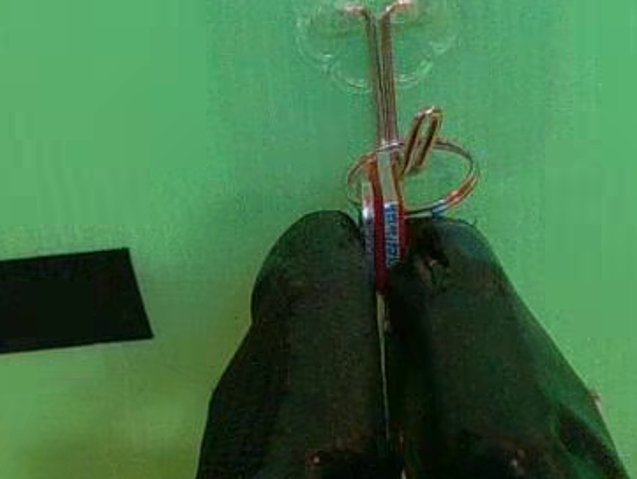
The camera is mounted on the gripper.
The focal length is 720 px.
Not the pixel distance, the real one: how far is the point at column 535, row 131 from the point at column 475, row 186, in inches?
0.5 inches
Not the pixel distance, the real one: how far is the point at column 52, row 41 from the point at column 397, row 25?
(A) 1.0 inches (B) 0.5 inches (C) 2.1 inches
(C) 2.1 inches
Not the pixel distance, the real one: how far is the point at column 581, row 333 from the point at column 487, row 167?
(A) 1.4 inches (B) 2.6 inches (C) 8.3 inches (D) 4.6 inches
(A) 1.4 inches
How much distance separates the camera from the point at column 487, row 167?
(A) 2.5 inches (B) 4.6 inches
(B) 4.6 inches
